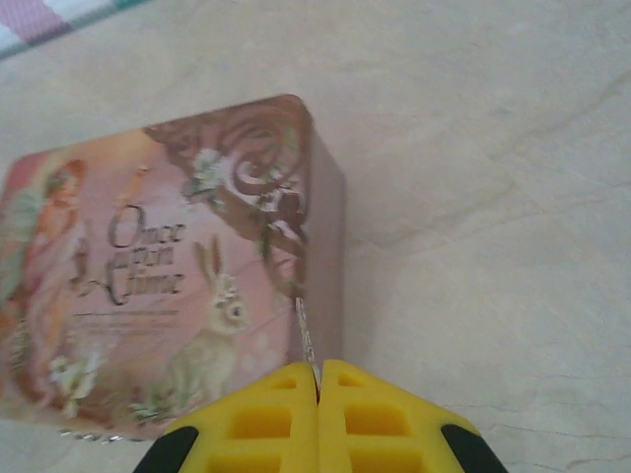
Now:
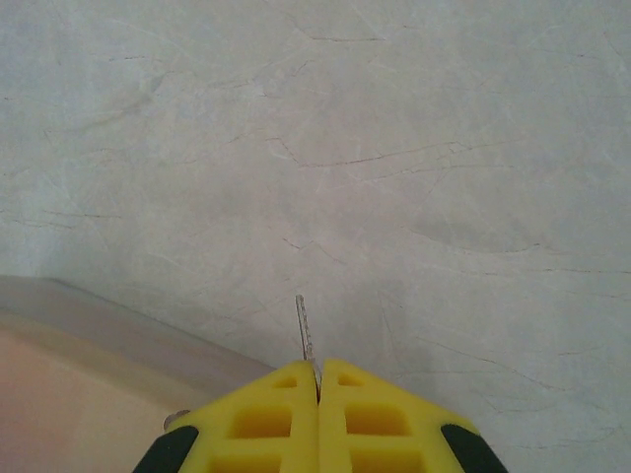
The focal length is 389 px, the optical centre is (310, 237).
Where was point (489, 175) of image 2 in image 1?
[371, 36]
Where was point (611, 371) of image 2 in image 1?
[447, 97]
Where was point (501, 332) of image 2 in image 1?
[387, 100]
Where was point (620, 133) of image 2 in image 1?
out of view
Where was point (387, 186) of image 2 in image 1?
[320, 59]
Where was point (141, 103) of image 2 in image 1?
[194, 70]
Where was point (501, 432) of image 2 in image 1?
[394, 145]
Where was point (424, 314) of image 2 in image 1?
[346, 107]
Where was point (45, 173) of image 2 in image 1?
[149, 116]
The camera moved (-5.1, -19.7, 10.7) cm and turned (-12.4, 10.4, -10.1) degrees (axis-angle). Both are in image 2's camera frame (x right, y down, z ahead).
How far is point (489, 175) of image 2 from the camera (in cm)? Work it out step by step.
Same point in image 1: (371, 36)
Lens distortion: small
Without the rotation = (371, 36) rotated by (12.4, -10.4, 10.1) degrees = (350, -69)
Shift in y = -69 - 175 = -244 px
Pixels from centre = -69 - 237 = -306 px
Depth = (focal length * move down - pixels from centre * move ahead) / shift = (389 * (-19.7) - (-306) * 10.7) / (-244) = (-7663.3 - (-3274.2)) / (-244) = -4389.1 / (-244) = 18.0 cm
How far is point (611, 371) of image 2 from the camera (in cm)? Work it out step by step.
Same point in image 1: (447, 97)
Lens distortion: small
Without the rotation = (447, 97) rotated by (12.4, -10.4, 10.1) degrees = (412, 26)
Shift in y = 26 - 371 = -345 px
Pixels from centre = 26 - 237 = -211 px
Depth = (focal length * move down - pixels from centre * move ahead) / shift = (389 * (-19.7) - (-211) * 10.7) / (-345) = (-7663.3 - (-2257.7)) / (-345) = -5405.6 / (-345) = 15.7 cm
